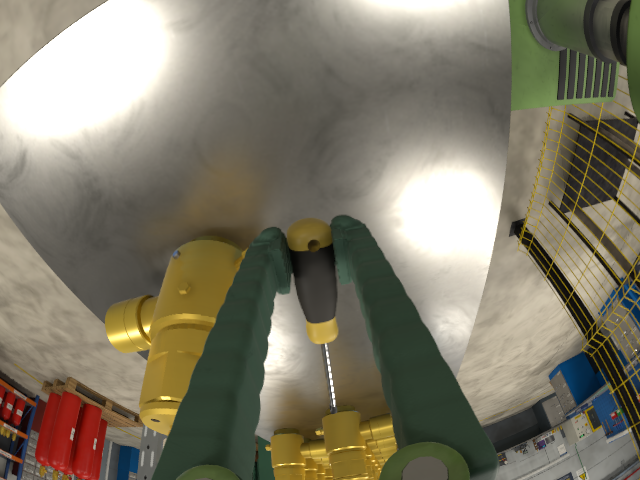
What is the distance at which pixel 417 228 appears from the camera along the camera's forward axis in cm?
40.5

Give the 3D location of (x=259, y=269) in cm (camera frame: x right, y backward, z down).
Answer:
(-3.4, -17.4, 1.7)

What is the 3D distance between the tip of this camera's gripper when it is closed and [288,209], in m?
0.141

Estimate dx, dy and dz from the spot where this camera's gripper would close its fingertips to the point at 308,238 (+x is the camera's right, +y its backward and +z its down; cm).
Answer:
(-0.1, 2.3, -0.8)

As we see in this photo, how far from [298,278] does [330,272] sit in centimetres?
2.3

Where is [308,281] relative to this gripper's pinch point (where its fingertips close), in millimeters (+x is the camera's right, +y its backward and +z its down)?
(-1, 12, 22)

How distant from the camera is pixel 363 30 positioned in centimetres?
24.2

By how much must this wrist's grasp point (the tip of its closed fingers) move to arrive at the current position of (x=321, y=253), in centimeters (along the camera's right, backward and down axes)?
(0.8, 1.8, 0.2)

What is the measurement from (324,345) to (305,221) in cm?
11.2

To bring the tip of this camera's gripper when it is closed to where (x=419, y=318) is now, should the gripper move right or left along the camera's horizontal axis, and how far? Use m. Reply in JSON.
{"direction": "right", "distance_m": 0.042}

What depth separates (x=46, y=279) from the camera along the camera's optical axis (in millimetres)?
1507

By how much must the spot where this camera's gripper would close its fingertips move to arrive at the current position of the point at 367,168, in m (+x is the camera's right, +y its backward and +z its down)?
(0.060, -0.106, -0.086)

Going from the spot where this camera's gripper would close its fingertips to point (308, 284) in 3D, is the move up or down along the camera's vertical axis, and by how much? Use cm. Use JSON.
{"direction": "down", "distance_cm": 2.5}

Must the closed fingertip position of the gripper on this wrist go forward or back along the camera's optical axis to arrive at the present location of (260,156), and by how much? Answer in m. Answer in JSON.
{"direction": "forward", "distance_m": 0.083}

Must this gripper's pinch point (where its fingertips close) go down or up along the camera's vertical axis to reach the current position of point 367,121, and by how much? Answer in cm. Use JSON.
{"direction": "up", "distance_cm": 12.8}

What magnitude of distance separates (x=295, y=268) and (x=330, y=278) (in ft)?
0.087

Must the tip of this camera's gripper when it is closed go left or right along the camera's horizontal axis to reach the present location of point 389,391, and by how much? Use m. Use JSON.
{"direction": "right", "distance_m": 0.029}

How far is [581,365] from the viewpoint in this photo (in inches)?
144.24

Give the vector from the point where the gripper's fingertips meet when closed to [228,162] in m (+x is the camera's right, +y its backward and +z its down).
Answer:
(-0.090, -0.083, -0.089)

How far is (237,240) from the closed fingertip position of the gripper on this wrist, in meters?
0.181
